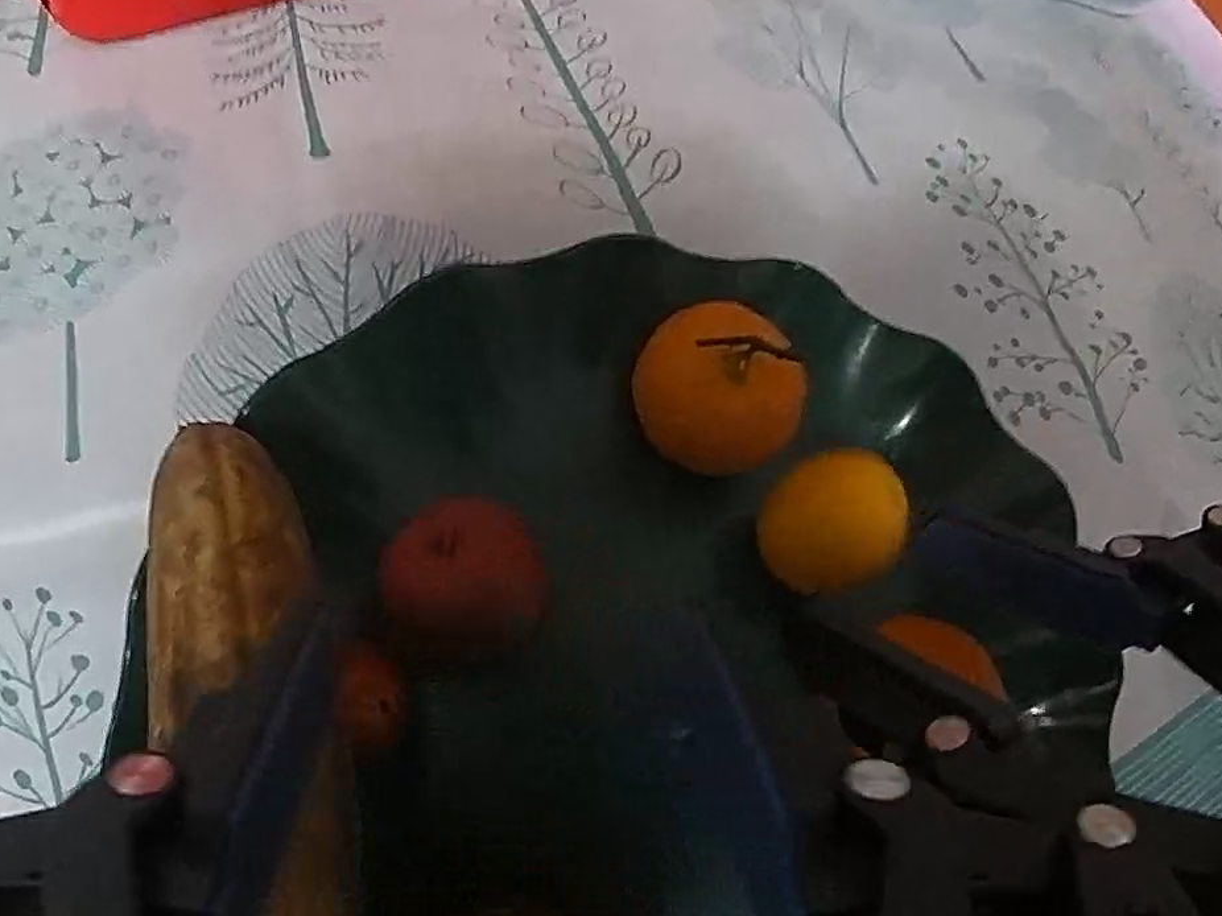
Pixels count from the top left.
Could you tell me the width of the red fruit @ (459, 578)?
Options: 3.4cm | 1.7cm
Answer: 3.4cm
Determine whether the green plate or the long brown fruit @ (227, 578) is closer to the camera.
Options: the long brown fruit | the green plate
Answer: the long brown fruit
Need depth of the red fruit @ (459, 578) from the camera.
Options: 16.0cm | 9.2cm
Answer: 16.0cm
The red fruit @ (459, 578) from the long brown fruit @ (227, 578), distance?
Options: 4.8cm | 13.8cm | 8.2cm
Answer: 4.8cm
